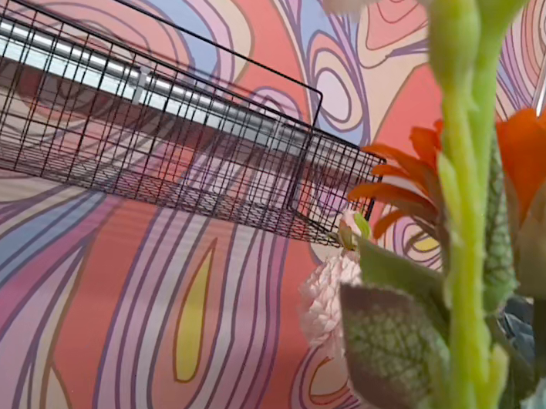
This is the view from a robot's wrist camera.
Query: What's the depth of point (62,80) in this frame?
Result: It's 552 millimeters away.
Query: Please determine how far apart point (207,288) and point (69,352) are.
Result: 132 millimeters or so.
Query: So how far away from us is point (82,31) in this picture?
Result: Maybe 556 millimeters.
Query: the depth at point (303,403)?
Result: That's 718 millimeters.
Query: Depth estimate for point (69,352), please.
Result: The camera is 600 millimeters from point (69,352).
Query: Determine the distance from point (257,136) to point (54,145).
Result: Roughly 175 millimeters in a straight line.
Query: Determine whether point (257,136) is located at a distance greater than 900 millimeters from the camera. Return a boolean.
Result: false
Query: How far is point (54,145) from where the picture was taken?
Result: Maybe 570 millimeters.
